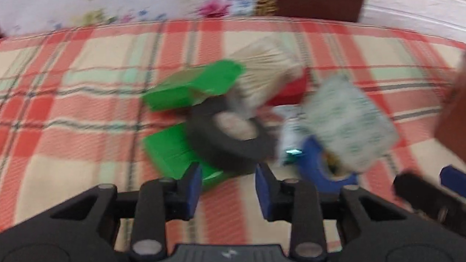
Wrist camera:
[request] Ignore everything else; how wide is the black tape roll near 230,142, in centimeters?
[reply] 6.4 centimeters, roughly.
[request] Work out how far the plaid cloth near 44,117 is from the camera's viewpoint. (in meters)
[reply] Around 0.241 meters.
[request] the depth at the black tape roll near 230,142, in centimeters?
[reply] Estimated at 19.3 centimeters.
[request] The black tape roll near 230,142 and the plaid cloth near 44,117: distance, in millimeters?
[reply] approx 199 millimeters
